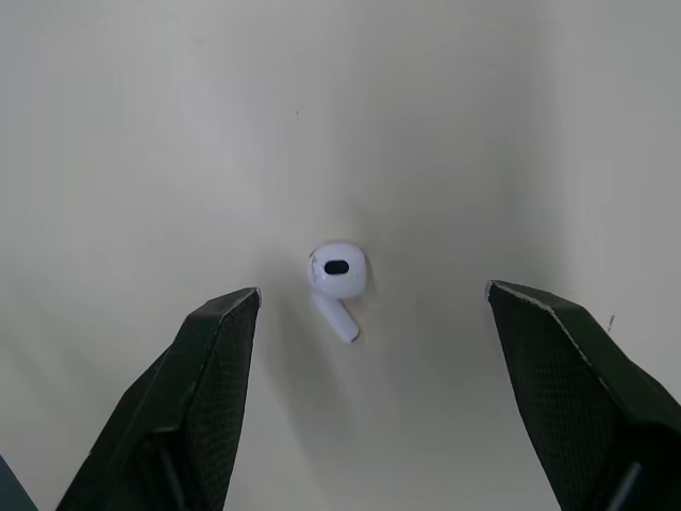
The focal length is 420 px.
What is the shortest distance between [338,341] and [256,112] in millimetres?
71

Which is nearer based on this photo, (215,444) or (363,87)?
(215,444)

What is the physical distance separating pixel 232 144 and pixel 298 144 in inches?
0.71

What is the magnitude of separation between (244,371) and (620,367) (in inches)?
2.72

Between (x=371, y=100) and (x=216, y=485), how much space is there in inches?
3.64

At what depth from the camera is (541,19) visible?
0.101 m

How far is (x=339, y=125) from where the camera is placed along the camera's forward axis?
10.9 cm

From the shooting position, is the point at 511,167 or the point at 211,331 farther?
the point at 511,167

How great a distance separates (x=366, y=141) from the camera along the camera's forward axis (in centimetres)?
11.0

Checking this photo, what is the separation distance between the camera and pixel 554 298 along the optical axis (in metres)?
0.081

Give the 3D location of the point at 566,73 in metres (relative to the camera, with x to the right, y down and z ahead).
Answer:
(0.058, -0.048, 0.105)

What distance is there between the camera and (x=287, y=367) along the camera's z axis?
13.3cm

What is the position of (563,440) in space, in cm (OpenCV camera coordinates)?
(3.8, 3.1, 6.9)

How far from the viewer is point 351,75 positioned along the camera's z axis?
10.5 cm

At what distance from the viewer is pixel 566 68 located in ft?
0.343

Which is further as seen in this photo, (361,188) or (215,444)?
(361,188)

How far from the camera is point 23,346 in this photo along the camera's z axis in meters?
0.136

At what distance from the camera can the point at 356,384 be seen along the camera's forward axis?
0.135 metres

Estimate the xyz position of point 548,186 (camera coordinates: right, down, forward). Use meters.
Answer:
(0.058, -0.020, 0.115)

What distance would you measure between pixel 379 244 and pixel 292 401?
6.1 cm
